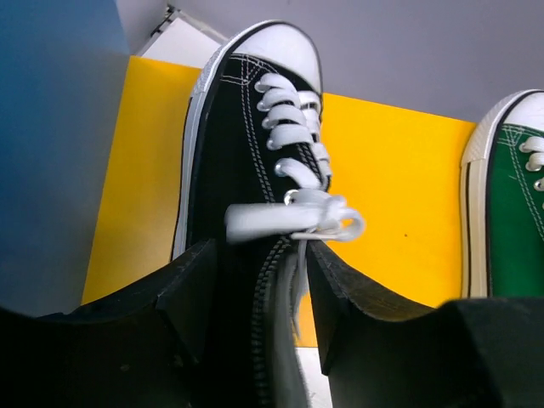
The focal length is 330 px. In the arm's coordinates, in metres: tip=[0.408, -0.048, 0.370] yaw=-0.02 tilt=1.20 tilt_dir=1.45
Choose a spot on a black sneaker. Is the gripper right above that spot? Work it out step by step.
Black sneaker: at (247, 127)
Spot straight below the gripper: (261, 244)
Gap right in the image ≈ -0.005 m
Gap up in the image ≈ 0.063 m
Image right, in the arm's axes = (cos(yaw), sin(yaw)) = (cos(-0.02), sin(-0.02)) = (1.000, -0.020)
Image up, in the arm's axes = (-sin(yaw), cos(yaw)) = (0.020, 1.000)
Move = gap right × image right + gap up × image up = -0.005 × (1.000, -0.020) + 0.063 × (0.020, 1.000) = (-0.004, 0.063) m
Target = tip + move = (0.408, -0.048) + (-0.004, 0.063) = (0.404, 0.015) m
Length of the move = √((-0.004)² + 0.063²) = 0.063 m
Lined up (within 0.02 m)? 0.063 ≥ 0.02, so no
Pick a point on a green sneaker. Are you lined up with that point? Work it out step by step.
Green sneaker: at (514, 213)
Spot straight below the gripper: (261, 244)
Gap right in the image ≈ 0.200 m
Gap up in the image ≈ 0.039 m
Image right, in the arm's axes = (cos(yaw), sin(yaw)) = (cos(-0.02), sin(-0.02)) = (1.000, -0.020)
Image up, in the arm's axes = (-sin(yaw), cos(yaw)) = (0.020, 1.000)
Move = gap right × image right + gap up × image up = 0.200 × (1.000, -0.020) + 0.039 × (0.020, 1.000) = (0.201, 0.035) m
Target = tip + move = (0.408, -0.048) + (0.201, 0.035) = (0.609, -0.013) m
Length of the move = √(0.201² + 0.035²) = 0.204 m
Lined up (within 0.02 m)? 0.204 ≥ 0.02, so no
